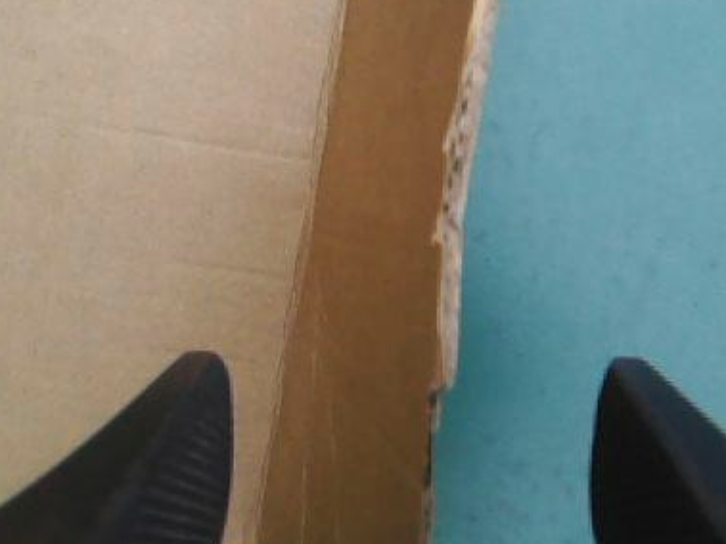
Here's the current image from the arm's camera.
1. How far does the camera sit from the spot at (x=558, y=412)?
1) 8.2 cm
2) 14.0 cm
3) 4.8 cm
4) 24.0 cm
4)
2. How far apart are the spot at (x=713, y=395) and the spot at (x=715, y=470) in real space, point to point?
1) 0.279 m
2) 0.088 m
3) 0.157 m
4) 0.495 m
3)
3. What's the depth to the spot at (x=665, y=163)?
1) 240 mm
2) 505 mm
1)
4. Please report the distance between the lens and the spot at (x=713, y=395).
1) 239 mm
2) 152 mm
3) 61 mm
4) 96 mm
1)
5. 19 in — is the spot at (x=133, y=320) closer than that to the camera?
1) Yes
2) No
1)
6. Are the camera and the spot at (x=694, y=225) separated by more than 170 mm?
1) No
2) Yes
2)
